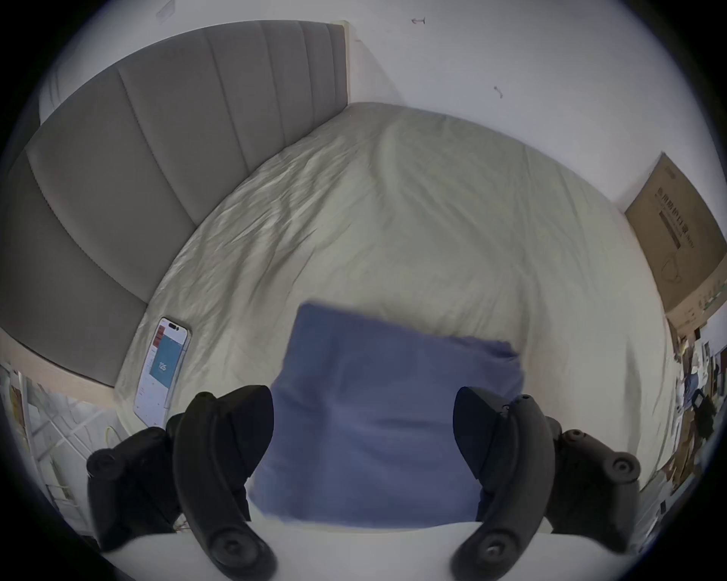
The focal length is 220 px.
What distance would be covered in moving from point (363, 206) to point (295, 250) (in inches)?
5.02

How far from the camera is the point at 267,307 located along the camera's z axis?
0.790 feet

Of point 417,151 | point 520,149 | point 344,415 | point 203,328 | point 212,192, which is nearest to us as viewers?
point 344,415

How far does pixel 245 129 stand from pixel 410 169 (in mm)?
351

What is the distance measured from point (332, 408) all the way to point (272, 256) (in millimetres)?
207

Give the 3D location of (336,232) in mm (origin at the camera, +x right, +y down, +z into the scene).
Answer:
(-39, -83, 295)

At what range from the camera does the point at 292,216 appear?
31.3 centimetres

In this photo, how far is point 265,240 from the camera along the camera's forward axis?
29.0 centimetres

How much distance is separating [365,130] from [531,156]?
59.3cm

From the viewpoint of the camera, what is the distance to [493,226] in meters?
0.31

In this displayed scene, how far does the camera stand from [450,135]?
1.629ft

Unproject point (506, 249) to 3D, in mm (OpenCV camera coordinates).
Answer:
(225, -66, 287)

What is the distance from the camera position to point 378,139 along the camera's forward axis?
455 mm

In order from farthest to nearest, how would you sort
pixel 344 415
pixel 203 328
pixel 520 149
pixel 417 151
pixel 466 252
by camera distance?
pixel 520 149 > pixel 417 151 > pixel 466 252 > pixel 203 328 > pixel 344 415

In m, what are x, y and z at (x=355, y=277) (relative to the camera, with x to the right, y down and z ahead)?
(-0.010, -0.017, 0.261)

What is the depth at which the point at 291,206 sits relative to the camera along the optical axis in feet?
1.07

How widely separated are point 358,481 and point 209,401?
0.17 metres

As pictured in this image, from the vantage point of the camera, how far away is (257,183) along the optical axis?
0.37m

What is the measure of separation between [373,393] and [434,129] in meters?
0.70

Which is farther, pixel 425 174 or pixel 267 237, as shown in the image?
pixel 425 174

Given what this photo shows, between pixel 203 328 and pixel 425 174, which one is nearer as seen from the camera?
pixel 203 328

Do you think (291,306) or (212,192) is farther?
(212,192)

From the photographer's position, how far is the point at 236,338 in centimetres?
22.1
